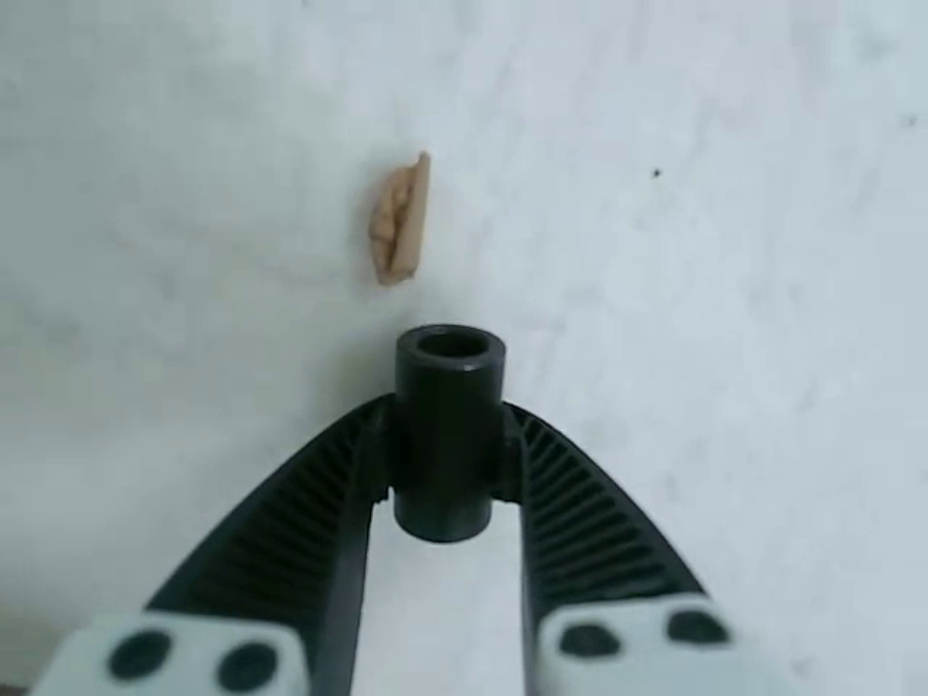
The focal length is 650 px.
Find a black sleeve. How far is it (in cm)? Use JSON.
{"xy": [447, 437], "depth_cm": 11.3}
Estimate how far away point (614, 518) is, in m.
0.096
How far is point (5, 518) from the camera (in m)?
0.119
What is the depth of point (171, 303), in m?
0.116
